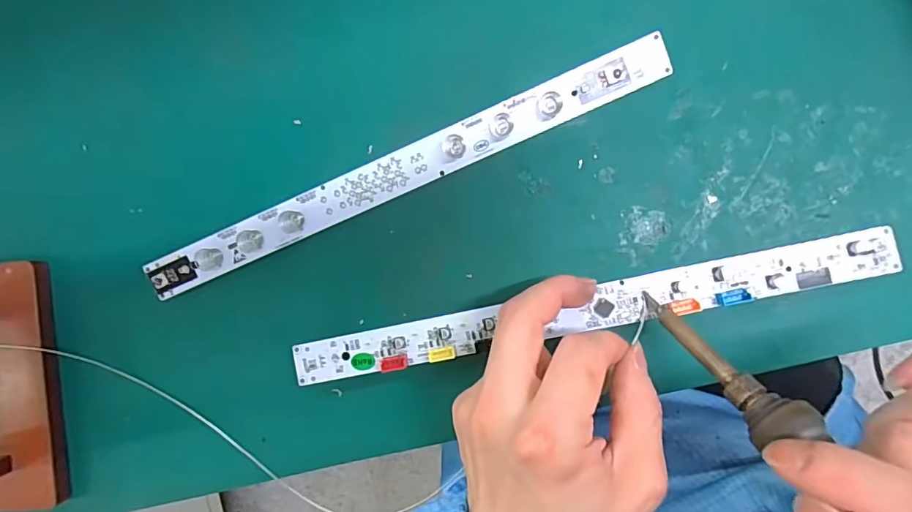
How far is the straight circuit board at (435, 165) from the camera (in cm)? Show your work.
Opposite edges: (153, 285), (667, 50)
Real span ≈ 28.8 cm
Span in the image = sqrt((667 - 153)^2 + (285 - 50)^2) = 565 px
Focal length ≈ 480 px
Depth = focal length * real span / span in the image = 480 * 28.8 / 565 = 24.5 cm
